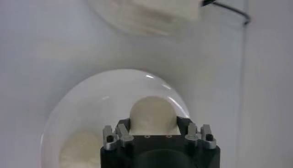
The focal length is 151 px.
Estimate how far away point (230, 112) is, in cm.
41.7
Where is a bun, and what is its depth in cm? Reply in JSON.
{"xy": [152, 115], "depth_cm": 22.9}
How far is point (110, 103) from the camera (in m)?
0.317
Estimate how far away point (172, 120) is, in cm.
23.1
